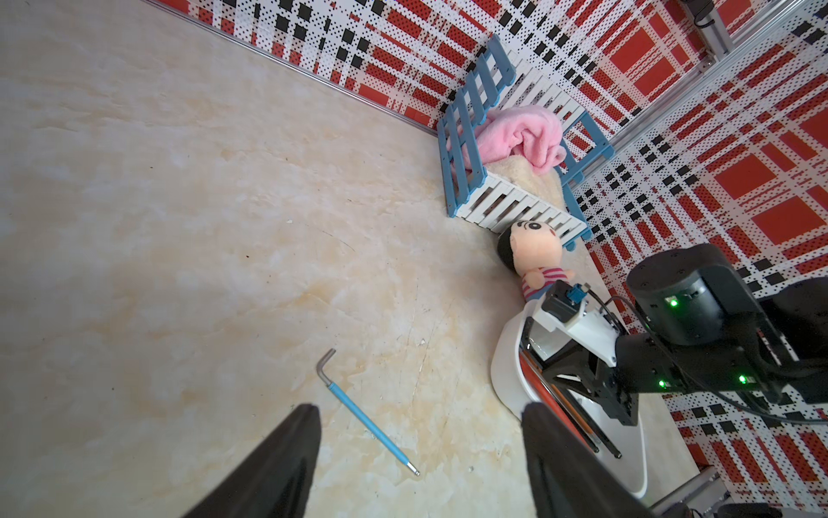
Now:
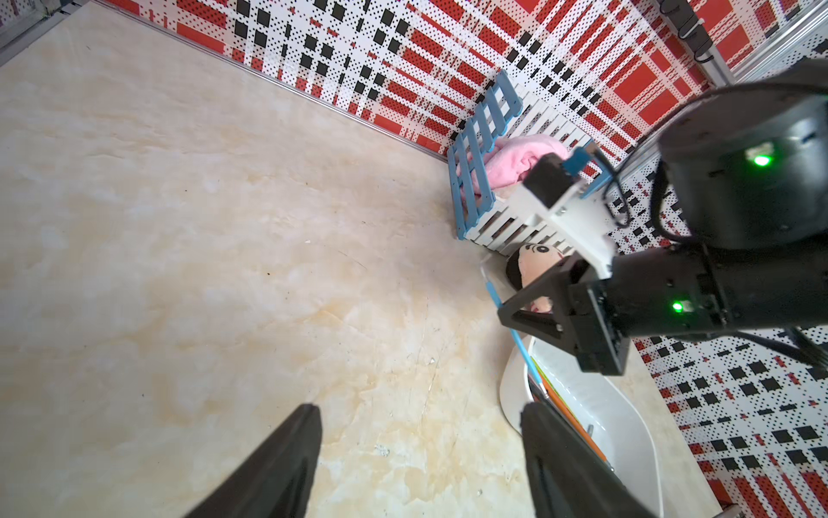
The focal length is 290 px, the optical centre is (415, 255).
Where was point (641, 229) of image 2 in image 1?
[632, 204]
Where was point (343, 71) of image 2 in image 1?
[323, 36]
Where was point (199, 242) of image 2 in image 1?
[168, 224]
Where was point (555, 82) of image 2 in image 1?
[550, 49]
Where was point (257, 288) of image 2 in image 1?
[236, 271]
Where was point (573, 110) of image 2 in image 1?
[568, 80]
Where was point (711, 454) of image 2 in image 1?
[691, 420]
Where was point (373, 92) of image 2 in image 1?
[356, 59]
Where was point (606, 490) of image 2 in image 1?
on the gripper
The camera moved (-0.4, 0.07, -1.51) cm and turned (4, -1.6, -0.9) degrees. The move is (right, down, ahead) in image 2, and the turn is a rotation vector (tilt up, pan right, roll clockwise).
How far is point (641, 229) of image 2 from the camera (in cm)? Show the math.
In image 1: (632, 204)
Lens distortion: small
Corrected for the turn = (632, 204) rotated by (-4, 1.6, 0.9) degrees = (643, 227)
Shift in x = 643 - 641 = 2 px, too small to triangulate
Depth by eye: about 80.7 cm
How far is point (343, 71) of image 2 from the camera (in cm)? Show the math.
In image 1: (323, 36)
Lens distortion: small, but non-square pixels can throw off triangulation
Depth by eye: about 57.1 cm
